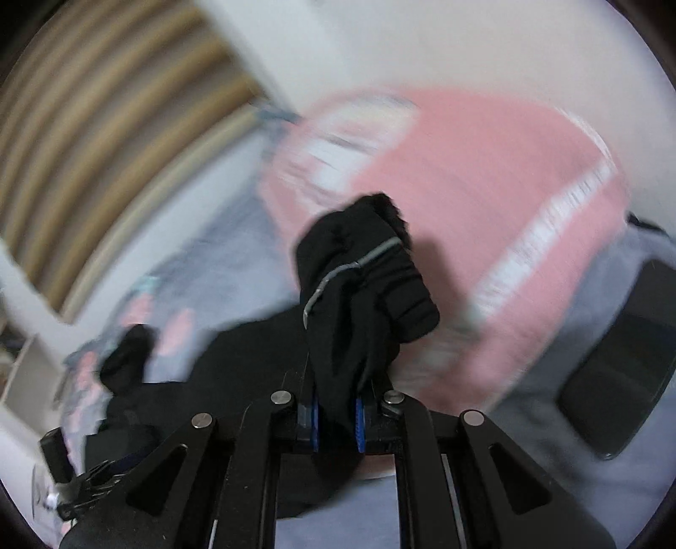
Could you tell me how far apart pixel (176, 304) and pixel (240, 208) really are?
0.349m
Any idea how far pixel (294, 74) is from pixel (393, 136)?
0.583m
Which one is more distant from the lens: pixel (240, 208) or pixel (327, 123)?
pixel (240, 208)
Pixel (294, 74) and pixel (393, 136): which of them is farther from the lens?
pixel (294, 74)
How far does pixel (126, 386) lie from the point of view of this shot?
0.424m
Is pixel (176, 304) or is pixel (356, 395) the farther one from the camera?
pixel (176, 304)
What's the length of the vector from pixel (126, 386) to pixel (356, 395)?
0.640m
